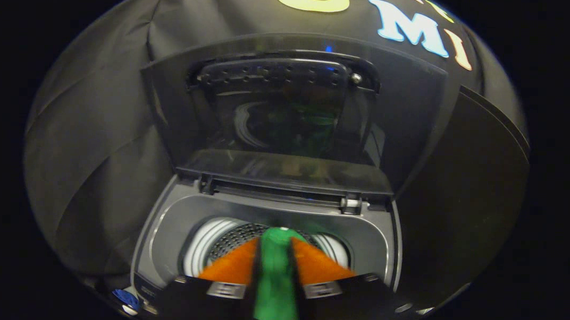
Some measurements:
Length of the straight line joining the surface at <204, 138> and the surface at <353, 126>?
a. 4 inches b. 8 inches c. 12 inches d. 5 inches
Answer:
b
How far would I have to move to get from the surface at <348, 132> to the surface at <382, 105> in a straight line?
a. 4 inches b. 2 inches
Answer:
b
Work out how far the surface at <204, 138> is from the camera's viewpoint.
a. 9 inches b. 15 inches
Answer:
a
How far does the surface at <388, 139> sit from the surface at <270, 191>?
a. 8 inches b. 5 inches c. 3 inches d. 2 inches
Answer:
a
